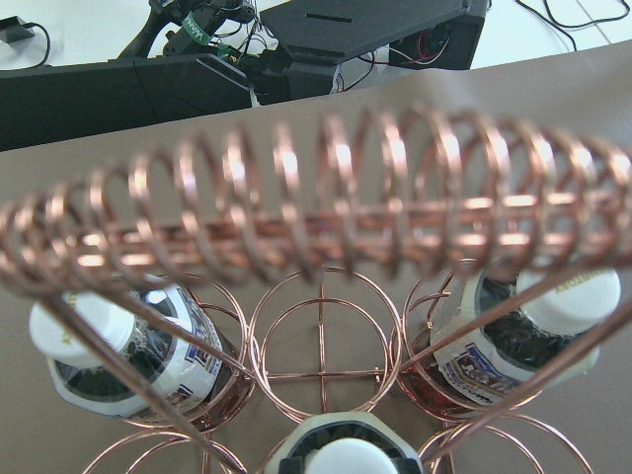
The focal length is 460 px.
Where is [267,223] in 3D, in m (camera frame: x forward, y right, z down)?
(0.080, -0.009, -0.003)

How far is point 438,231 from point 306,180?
36.5 centimetres

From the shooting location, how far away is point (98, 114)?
1.606 feet

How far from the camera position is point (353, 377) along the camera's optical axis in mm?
354

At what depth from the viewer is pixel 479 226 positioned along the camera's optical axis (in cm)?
7.8

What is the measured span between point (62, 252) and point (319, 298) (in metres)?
0.308

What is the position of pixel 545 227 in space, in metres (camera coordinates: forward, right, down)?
(0.079, 0.039, -0.002)

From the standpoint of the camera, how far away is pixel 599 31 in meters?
0.695

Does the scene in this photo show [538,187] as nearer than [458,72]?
Yes

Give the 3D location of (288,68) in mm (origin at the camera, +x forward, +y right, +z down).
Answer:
(494, -30, -184)

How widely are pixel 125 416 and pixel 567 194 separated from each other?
0.585 ft

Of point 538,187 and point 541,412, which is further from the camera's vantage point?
point 541,412

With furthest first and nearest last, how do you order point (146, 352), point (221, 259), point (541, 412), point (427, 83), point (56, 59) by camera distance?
point (56, 59), point (427, 83), point (541, 412), point (146, 352), point (221, 259)

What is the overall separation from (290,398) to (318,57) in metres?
0.344

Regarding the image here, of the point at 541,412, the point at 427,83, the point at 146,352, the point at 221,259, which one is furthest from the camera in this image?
the point at 427,83

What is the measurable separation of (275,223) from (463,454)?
315 mm

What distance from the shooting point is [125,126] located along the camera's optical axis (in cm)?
51.0

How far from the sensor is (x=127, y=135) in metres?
0.462

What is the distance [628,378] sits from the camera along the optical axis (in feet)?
1.158

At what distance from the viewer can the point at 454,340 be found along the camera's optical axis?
201 mm

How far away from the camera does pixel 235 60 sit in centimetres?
58.3

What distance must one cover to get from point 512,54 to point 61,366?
700 millimetres

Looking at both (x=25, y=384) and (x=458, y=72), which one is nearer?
(x=25, y=384)
